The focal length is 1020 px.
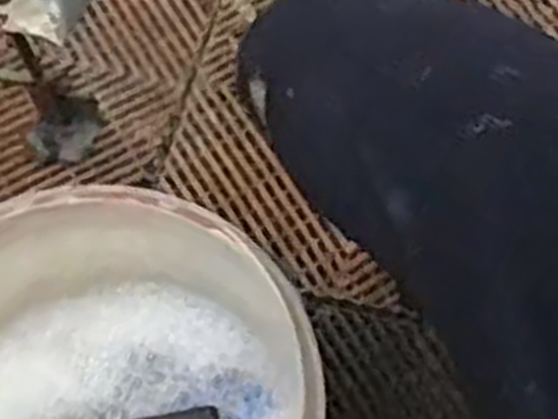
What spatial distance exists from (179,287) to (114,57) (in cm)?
38.6

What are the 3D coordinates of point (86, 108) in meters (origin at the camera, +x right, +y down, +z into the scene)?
(-0.190, -0.101, 1.055)

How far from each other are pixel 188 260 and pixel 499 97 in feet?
0.84

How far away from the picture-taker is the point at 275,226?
99.4cm

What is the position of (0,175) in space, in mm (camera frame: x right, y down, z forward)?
(-271, -33, 1044)

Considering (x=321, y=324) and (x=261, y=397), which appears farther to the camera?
(x=321, y=324)

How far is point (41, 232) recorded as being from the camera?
71.3 centimetres

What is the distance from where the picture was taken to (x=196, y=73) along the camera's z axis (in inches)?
42.95

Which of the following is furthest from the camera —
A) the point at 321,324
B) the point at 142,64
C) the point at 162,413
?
the point at 142,64

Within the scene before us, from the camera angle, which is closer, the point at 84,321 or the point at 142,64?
the point at 84,321

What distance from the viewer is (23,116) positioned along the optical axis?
3.511 feet

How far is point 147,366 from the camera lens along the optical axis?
2.563 ft

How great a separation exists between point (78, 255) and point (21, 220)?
0.06 meters

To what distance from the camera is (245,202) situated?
1.01 metres

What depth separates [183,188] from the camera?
3.365 feet

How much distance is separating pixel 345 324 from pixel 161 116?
296mm

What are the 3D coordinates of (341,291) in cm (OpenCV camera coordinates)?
(5.9, 7.7, 96.5)

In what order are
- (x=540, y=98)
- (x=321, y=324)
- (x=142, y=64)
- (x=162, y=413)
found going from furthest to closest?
(x=142, y=64), (x=321, y=324), (x=162, y=413), (x=540, y=98)

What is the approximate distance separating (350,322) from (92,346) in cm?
26.4

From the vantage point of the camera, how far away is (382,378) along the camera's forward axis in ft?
3.05

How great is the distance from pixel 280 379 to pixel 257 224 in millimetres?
254

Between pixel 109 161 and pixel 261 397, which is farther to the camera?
pixel 109 161

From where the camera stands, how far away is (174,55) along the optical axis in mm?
1100
